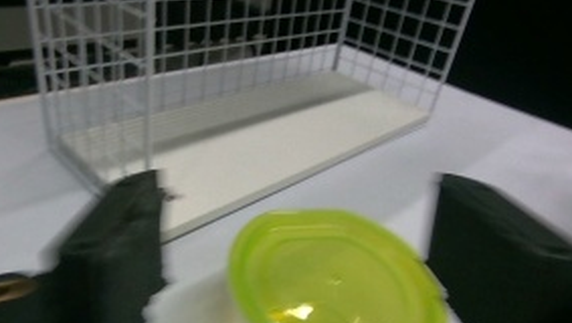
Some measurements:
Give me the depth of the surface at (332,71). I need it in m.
Roughly 0.627 m from the viewpoint.

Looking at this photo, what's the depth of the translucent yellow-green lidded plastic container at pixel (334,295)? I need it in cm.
Roughly 20.0 cm.

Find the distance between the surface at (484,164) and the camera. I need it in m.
That's 0.488 m.

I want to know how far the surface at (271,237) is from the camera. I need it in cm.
The camera is 22.7 cm from the surface at (271,237).

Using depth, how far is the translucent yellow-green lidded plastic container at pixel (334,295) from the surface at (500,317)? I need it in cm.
Somewhere around 12.7 cm.

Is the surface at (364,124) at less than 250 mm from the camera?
nope

